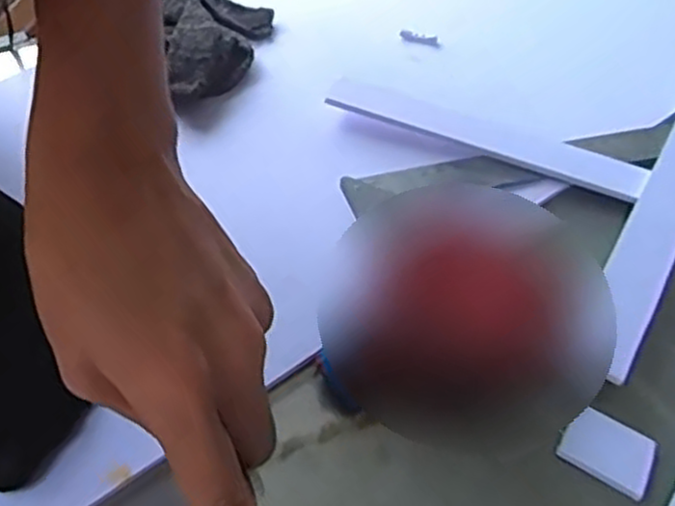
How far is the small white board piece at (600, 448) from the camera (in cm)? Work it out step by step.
Edge pixels: (565, 429), (650, 477)
True size ≈ 4.3 cm
Size in pixels = √((650 - 565)² + (477 - 429)²) = 98 px
Focal length ≈ 760 px
Distance = focal length · true size / size in pixels = 760 · 4.3 / 98 = 33.3 cm
